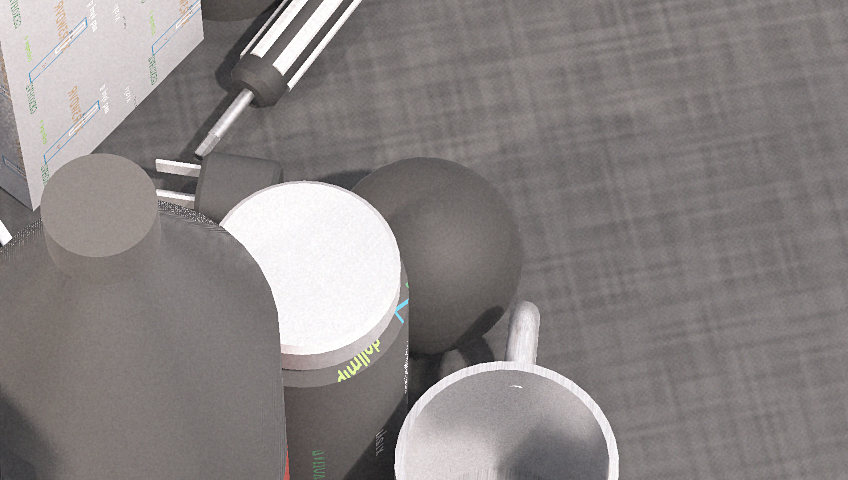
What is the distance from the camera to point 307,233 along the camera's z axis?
1084 millimetres

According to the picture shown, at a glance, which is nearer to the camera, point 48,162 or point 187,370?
point 187,370

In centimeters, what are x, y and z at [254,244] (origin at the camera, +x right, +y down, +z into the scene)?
(-5.2, 0.1, 108.2)

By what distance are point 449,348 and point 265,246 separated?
13.2cm

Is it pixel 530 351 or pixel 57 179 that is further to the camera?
pixel 530 351

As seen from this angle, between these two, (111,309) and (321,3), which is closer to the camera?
(111,309)

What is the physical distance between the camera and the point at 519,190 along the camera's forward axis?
1.253 metres

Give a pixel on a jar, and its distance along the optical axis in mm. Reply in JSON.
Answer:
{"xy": [333, 325], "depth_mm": 1070}

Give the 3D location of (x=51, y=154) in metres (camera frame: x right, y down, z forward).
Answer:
(-0.130, -0.030, 1.230)

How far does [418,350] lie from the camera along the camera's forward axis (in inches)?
47.00

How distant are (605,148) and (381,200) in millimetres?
116

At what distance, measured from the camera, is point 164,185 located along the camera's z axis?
1253 millimetres

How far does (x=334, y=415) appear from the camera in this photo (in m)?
1.104

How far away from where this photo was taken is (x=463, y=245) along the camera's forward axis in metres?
1.172

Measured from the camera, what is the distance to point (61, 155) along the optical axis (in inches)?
48.73

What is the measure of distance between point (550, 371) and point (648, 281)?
11.8 cm

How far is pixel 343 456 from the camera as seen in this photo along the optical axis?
113.4 centimetres

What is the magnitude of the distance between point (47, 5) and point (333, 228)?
0.457 feet
